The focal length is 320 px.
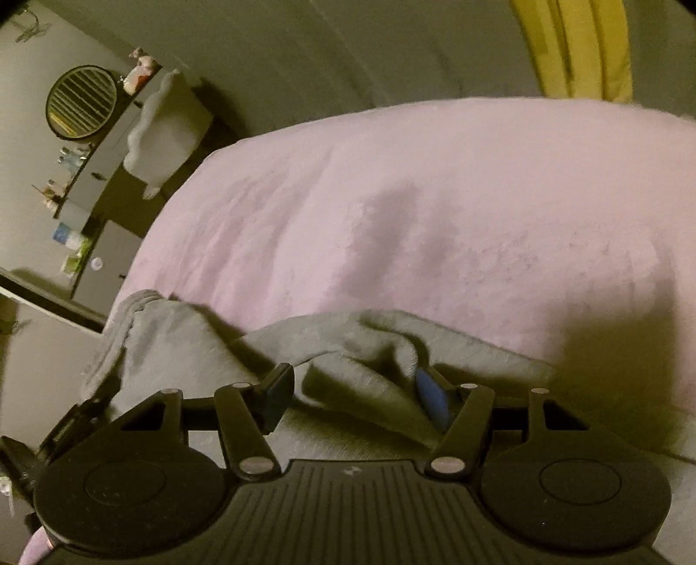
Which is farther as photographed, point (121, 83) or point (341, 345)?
point (121, 83)

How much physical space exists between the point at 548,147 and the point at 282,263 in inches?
9.22

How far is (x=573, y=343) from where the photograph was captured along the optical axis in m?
0.133

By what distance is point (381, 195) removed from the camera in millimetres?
243

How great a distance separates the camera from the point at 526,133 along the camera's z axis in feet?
0.629

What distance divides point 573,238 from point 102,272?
1.582m

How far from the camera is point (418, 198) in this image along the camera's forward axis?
0.222 m

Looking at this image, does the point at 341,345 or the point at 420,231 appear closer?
the point at 341,345

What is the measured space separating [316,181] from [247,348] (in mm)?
177

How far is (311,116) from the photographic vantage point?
3.903 feet

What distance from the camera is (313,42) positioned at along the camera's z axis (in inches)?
31.97

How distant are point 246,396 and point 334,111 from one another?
1.282 meters

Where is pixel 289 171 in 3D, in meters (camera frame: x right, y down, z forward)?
(-0.076, -0.140, 0.332)

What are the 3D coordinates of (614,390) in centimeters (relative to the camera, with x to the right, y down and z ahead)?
(12.1, 4.4, 11.2)

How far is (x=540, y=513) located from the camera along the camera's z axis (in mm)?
40

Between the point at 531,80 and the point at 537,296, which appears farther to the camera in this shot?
the point at 531,80

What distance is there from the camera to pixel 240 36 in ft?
2.713
